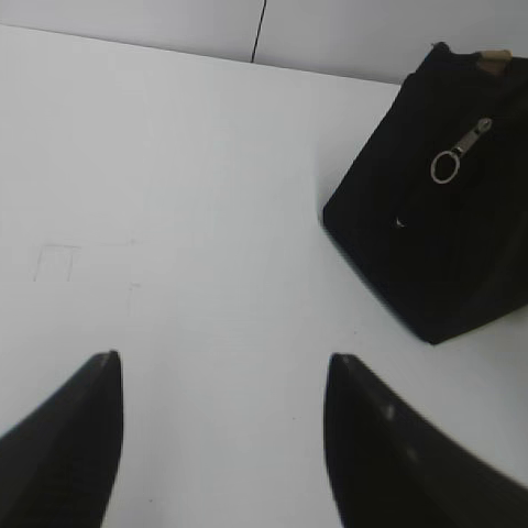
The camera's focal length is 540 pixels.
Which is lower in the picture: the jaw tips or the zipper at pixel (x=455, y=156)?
The jaw tips.

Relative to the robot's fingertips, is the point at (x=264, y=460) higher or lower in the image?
Lower.

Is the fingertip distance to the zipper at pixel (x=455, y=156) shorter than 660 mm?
Yep.

